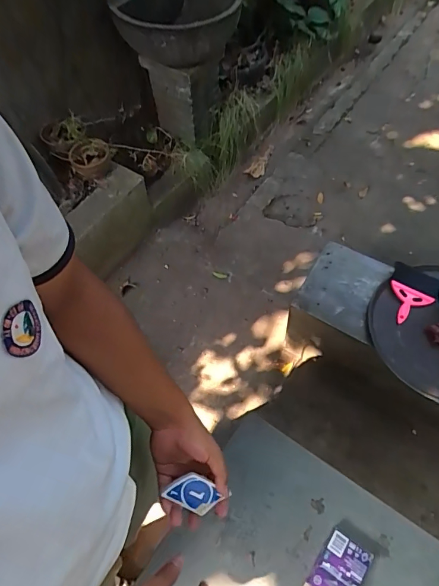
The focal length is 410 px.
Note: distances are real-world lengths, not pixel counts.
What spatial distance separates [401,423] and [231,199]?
1274mm

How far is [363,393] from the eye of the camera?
54.05 inches

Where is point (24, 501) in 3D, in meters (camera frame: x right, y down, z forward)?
(-0.134, 0.143, 0.283)

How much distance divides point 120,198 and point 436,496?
148.3 cm

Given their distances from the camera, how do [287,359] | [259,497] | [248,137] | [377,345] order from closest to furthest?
[259,497] → [377,345] → [287,359] → [248,137]

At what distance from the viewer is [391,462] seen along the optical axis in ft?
4.36

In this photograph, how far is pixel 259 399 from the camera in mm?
1475

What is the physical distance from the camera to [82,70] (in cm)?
152.3

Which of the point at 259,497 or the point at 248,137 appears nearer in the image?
the point at 259,497

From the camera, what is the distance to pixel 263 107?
218.2cm

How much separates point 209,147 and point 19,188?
5.364 feet

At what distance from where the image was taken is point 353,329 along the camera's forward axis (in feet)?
3.99

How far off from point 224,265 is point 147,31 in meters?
0.91

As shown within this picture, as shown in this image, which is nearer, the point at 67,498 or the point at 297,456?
the point at 67,498

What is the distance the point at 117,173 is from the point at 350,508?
1.33 meters

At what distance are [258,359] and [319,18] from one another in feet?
6.15

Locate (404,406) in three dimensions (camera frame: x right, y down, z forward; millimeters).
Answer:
(590, 361, 1298)

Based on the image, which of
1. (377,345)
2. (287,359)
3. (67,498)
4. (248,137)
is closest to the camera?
(67,498)

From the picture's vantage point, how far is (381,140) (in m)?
2.29

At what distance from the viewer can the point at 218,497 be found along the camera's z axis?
1.843 feet

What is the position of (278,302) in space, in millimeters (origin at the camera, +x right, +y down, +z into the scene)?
(245, 38, 1670)

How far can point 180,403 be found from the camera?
0.53 metres

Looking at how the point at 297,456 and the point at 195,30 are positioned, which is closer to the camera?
the point at 297,456
